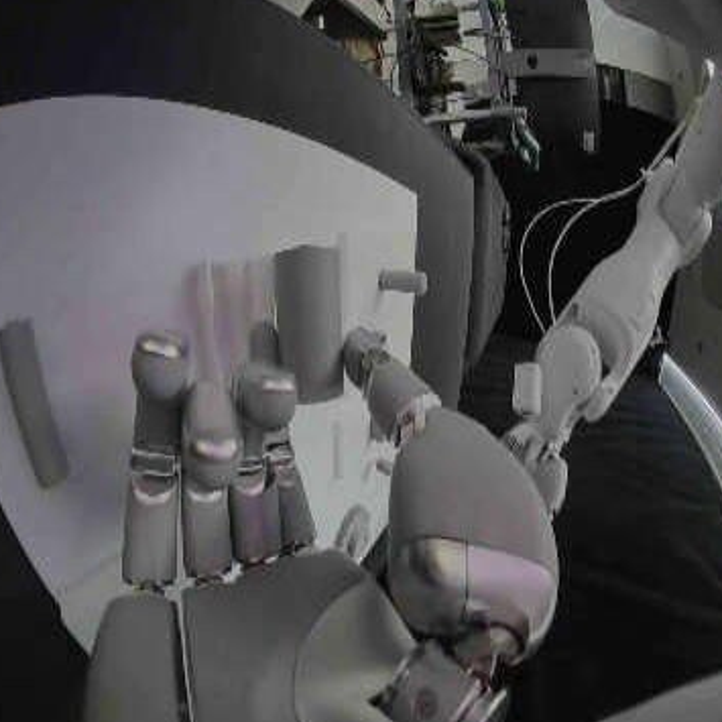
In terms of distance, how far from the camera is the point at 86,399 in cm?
7.3

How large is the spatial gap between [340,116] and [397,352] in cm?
19.4

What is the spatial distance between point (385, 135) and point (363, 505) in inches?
12.35

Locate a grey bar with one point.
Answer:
(33, 401)

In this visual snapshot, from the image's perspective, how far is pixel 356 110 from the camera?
0.196 meters

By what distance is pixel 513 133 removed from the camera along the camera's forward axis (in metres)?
0.948

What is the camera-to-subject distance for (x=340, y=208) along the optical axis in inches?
7.42

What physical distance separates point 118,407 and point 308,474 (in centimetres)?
14.5

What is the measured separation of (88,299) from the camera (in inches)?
2.77

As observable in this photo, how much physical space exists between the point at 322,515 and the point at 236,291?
0.178m

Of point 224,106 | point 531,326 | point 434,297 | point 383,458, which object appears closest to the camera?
point 224,106

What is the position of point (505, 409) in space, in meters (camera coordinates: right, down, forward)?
(1.069, 0.266, 1.876)

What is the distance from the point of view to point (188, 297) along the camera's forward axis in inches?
4.26

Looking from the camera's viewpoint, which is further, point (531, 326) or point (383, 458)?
point (531, 326)

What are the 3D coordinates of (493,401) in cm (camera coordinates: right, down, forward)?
(99.6, 22.6, 194.0)

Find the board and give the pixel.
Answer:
(64, 212)

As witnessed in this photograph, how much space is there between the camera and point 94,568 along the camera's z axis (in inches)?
2.86

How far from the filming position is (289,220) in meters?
0.152

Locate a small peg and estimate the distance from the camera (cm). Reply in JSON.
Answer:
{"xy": [401, 283], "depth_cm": 22.4}
